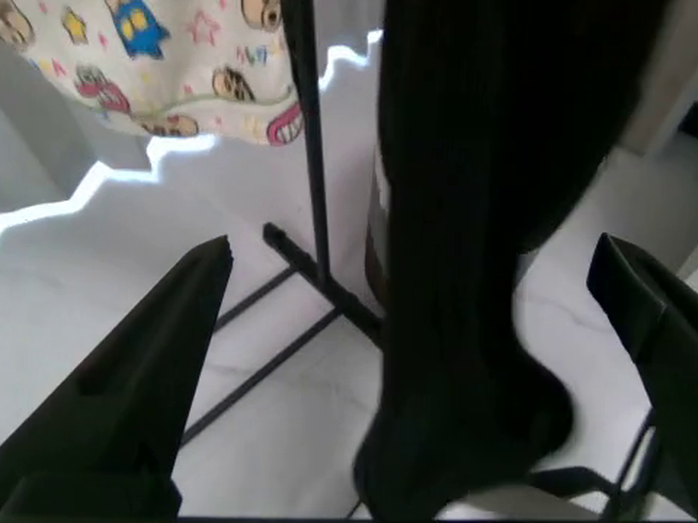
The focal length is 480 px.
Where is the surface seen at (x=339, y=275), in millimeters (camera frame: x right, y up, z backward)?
(-18, -29, -1017)

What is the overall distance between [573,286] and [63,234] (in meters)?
1.117

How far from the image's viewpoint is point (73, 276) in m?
0.996

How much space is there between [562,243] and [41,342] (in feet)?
3.622

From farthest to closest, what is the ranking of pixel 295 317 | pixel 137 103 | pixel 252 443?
1. pixel 295 317
2. pixel 252 443
3. pixel 137 103

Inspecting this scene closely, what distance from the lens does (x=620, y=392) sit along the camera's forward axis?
0.867m

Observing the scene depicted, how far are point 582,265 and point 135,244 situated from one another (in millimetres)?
990

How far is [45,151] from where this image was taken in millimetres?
1017

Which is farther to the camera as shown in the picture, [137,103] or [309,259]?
[309,259]

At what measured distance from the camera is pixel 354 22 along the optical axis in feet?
4.624

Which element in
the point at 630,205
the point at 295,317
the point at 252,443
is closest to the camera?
the point at 252,443

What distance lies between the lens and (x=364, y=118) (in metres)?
1.321

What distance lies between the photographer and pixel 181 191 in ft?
3.744

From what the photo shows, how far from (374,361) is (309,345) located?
0.129 metres

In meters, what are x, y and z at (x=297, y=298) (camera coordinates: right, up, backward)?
(-0.104, -0.076, -0.977)

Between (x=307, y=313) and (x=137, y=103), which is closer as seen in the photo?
(x=137, y=103)

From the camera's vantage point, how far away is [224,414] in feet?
2.746

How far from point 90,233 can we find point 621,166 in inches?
52.46

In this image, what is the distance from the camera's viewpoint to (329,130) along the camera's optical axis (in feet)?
4.227

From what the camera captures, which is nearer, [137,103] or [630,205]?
[137,103]

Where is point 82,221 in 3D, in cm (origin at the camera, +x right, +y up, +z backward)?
(-59.1, 8.9, -107.5)

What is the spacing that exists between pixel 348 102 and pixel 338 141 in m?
0.168

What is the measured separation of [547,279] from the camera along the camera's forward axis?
1.012m
